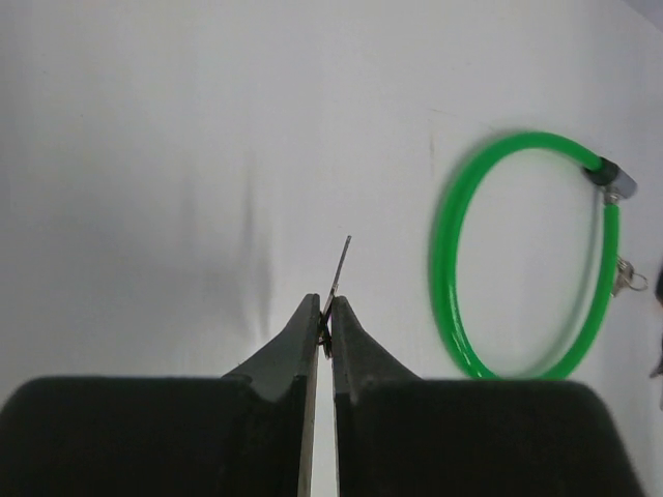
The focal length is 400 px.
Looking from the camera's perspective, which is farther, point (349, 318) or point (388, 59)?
point (388, 59)

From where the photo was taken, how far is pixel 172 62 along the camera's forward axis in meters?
0.159

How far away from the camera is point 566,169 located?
32.7cm

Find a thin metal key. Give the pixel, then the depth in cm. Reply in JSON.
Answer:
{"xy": [340, 264], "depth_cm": 20.3}

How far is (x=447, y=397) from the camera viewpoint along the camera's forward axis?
3.4 centimetres

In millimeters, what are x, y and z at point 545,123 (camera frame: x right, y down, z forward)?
(164, -102, 310)

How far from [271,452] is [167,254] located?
12.1 cm

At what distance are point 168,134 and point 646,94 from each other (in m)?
0.493

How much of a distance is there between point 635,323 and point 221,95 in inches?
17.35

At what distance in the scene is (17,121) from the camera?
132mm

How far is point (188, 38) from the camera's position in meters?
0.163

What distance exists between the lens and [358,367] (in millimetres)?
83

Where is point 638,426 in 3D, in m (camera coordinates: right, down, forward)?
(0.307, 0.173, 0.401)

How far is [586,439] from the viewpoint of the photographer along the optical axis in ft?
0.104

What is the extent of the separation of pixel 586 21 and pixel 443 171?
0.243m

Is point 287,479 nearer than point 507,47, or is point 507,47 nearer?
point 287,479

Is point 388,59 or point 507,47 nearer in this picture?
point 388,59

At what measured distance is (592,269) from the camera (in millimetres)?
349
